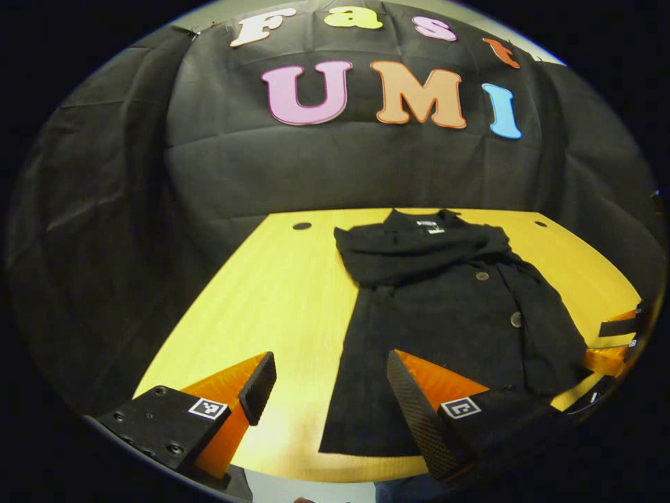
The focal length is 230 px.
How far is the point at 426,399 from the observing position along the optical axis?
0.236 feet

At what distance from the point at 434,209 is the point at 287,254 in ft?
1.779

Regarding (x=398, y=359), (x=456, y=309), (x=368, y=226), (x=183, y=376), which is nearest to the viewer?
(x=398, y=359)

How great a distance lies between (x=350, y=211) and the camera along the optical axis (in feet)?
2.166

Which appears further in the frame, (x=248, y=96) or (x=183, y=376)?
(x=248, y=96)

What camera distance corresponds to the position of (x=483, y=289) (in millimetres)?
265

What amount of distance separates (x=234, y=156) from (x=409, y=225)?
60.8 cm

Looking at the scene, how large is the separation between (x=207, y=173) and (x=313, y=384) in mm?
780

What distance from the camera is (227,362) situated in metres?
0.195

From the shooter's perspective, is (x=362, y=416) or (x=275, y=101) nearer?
(x=362, y=416)

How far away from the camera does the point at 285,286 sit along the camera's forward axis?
1.076ft

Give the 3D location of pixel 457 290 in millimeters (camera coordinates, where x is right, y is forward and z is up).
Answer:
(176, 278, -62)

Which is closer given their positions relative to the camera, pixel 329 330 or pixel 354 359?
pixel 354 359

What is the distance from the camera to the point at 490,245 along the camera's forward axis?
1.094 ft

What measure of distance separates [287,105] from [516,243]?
79.9 centimetres

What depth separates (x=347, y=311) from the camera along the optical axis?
10.87 inches

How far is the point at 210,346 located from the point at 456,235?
0.426 m

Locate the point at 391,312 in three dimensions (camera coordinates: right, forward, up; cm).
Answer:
(6.9, 25.6, -8.5)

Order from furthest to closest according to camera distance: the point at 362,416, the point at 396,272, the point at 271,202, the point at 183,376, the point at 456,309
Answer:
1. the point at 271,202
2. the point at 396,272
3. the point at 456,309
4. the point at 183,376
5. the point at 362,416

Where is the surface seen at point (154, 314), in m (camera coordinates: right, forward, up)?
(-0.508, 0.443, -0.200)

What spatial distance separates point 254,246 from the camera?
1.520 ft

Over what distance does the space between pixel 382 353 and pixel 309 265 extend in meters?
0.223

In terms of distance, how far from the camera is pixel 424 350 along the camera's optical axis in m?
0.201
